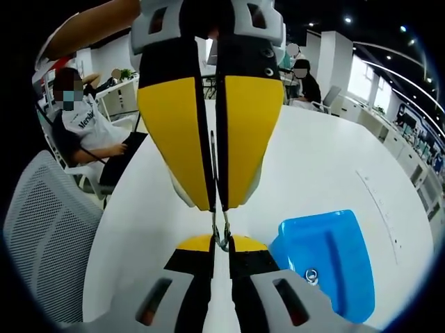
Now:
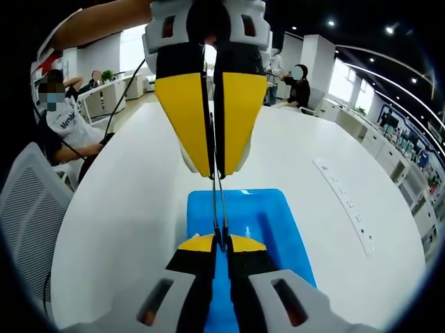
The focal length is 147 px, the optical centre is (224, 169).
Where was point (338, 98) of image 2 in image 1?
[358, 97]
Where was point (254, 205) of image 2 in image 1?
[326, 224]
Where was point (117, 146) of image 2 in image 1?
[153, 152]
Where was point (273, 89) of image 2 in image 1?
[296, 88]
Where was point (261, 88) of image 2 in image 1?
moved
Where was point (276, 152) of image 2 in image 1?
[326, 162]
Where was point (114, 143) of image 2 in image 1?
[148, 148]
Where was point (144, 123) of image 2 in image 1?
hidden
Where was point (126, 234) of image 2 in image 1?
hidden
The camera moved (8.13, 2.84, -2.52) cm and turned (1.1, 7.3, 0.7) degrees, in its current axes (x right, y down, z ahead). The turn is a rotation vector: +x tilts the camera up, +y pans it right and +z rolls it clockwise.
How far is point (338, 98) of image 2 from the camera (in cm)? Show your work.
Same point in image 1: (358, 97)
Lens distortion: too large to triangulate
Depth ≈ 327.1 cm
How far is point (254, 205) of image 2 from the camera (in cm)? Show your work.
Same point in image 1: (326, 224)
Lens distortion: too large to triangulate
Depth ≈ 19.9 cm
